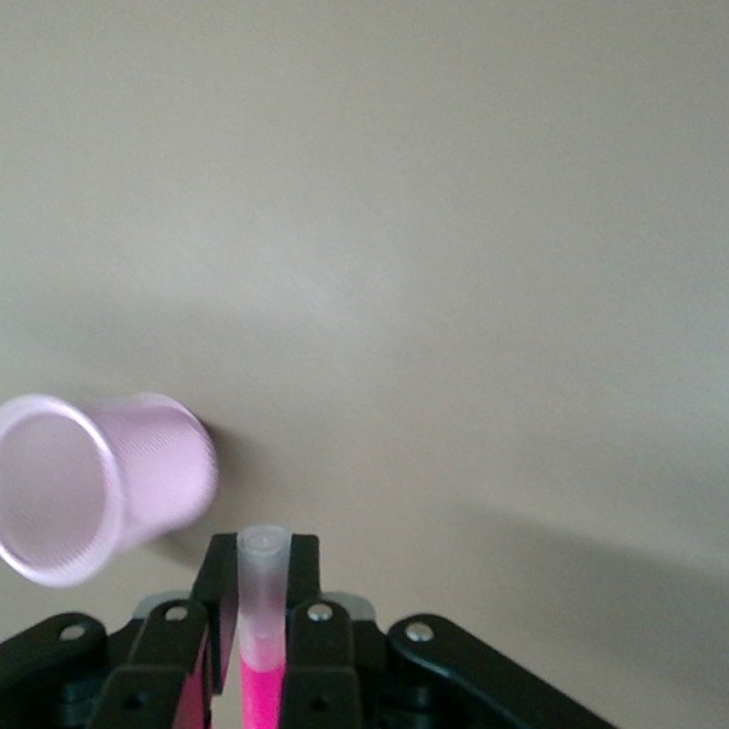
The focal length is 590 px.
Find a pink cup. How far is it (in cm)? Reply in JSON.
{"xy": [75, 486], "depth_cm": 36.0}
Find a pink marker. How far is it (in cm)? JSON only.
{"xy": [263, 545], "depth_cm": 14.9}
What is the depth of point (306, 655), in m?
0.10
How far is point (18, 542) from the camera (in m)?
0.30
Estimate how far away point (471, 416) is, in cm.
30.9
